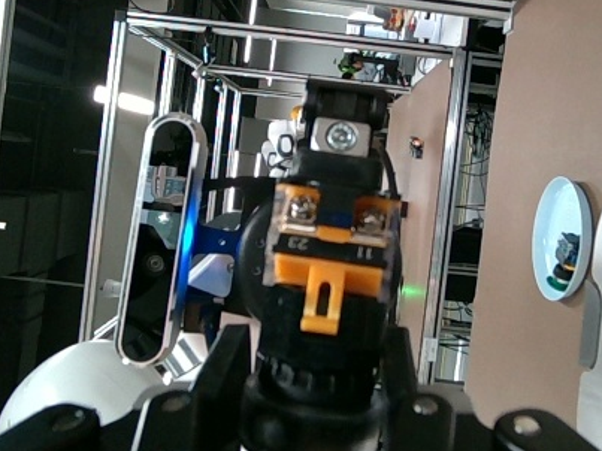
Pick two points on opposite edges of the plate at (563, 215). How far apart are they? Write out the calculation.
True span ≈ 18.0 cm
Edges: (562, 176), (562, 297)
Apparent span = 297 - 176 = 121 px
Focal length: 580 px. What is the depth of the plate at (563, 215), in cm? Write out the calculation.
Distance from the camera = focal length · true span / apparent span = 580 · 18.0 / 121 = 86.3 cm
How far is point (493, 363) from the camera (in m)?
1.157
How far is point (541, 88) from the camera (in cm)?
108.0
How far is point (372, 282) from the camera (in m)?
0.137
